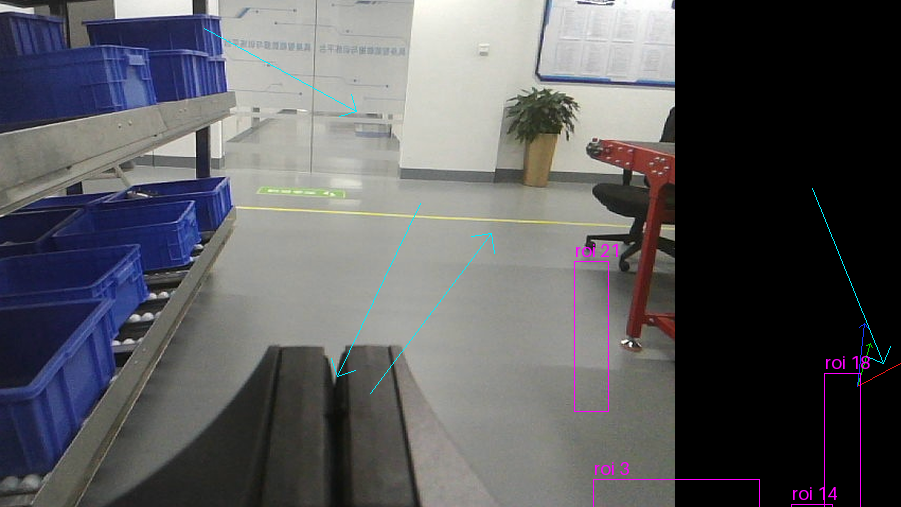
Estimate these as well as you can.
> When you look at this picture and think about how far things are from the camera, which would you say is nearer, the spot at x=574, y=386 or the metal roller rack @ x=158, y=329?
the metal roller rack @ x=158, y=329
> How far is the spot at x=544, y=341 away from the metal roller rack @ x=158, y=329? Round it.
1.5 m
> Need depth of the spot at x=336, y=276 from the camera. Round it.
2.7 m
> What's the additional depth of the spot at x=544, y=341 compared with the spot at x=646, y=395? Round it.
0.3 m
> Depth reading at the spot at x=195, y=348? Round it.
2.0 m
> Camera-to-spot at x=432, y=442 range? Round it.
0.1 m
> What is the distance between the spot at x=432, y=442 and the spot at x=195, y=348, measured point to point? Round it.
2.0 m
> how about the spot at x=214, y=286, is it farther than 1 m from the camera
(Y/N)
Y
